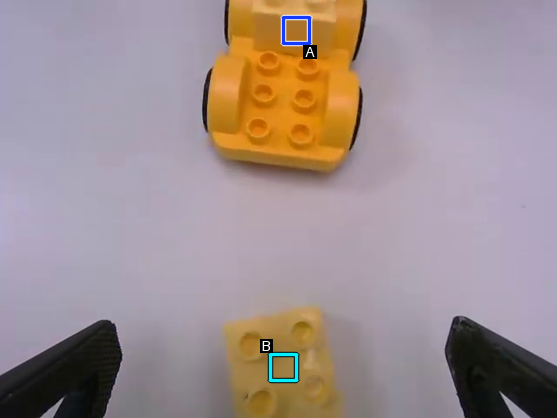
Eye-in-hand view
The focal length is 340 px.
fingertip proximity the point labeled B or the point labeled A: point labeled B
